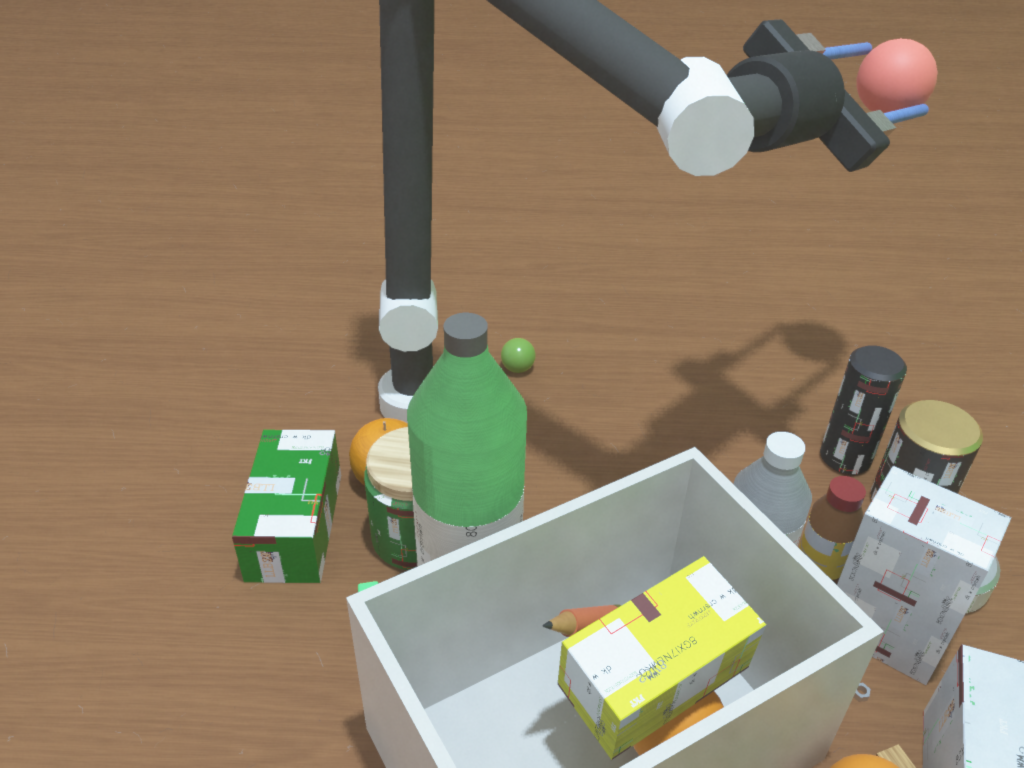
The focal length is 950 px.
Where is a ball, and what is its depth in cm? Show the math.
Pixel: (896, 76)
Endpoints: (888, 41), (904, 107)
Span in pixels = sqrt((904 - 888)**2 + (107 - 41)**2) = 68 px
Real span ~ 5.8 cm
Distance = focal length * real span / span in pixels = 950 * 5.8 / 68 = 81.0 cm
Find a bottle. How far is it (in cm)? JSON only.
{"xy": [834, 526], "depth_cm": 81.4}
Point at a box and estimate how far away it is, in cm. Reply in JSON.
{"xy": [919, 567], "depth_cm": 72.9}
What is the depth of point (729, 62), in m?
1.80
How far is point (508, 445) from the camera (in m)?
0.67
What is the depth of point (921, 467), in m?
0.87
